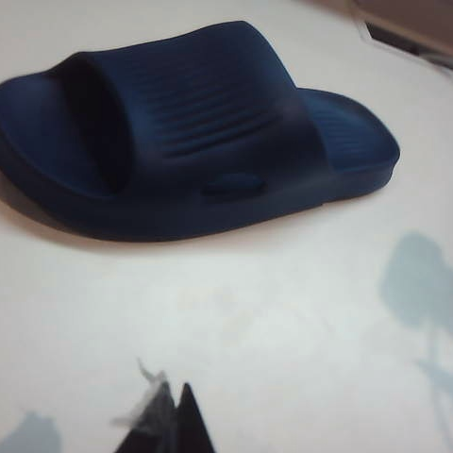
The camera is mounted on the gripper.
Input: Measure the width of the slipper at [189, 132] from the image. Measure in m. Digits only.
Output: 0.107
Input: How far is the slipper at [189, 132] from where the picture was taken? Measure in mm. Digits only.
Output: 202
